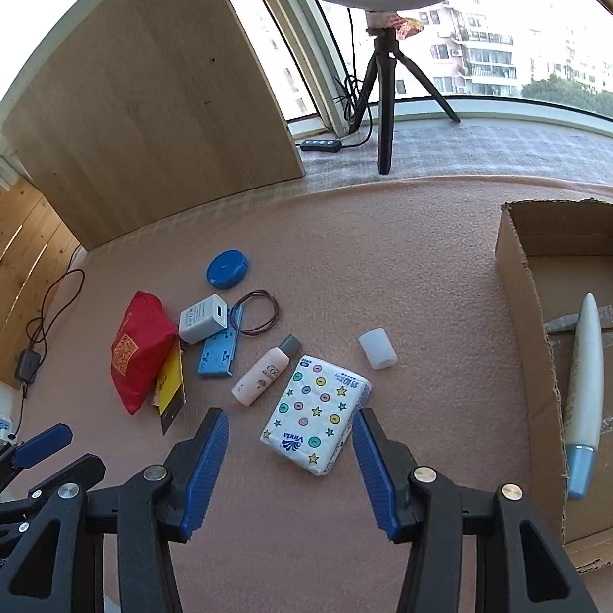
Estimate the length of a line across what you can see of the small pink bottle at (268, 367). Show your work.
Physical size ~ 7.0 cm
Endpoints: (237, 399), (297, 339)
Size in pixels = sqrt((297 - 237)**2 + (399 - 339)**2) = 85 px
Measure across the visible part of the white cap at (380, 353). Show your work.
Physical size ~ 3.2 cm
Endpoints: (369, 331), (387, 367)
Size in pixels = sqrt((387 - 369)**2 + (367 - 331)**2) = 40 px
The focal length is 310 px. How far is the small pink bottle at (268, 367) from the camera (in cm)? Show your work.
Distance from the camera = focal length * physical size / size in pixels = 310 * 7.0 / 85 = 25.5 cm
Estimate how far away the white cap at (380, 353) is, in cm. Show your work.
Distance from the camera = focal length * physical size / size in pixels = 310 * 3.2 / 40 = 24.8 cm
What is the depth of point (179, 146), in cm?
36.7
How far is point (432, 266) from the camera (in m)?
0.249
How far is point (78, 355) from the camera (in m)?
0.414
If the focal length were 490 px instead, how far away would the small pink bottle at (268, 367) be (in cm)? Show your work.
Distance from the camera = focal length * physical size / size in pixels = 490 * 7.0 / 85 = 40.4 cm
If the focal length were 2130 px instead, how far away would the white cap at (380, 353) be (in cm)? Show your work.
Distance from the camera = focal length * physical size / size in pixels = 2130 * 3.2 / 40 = 170.4 cm
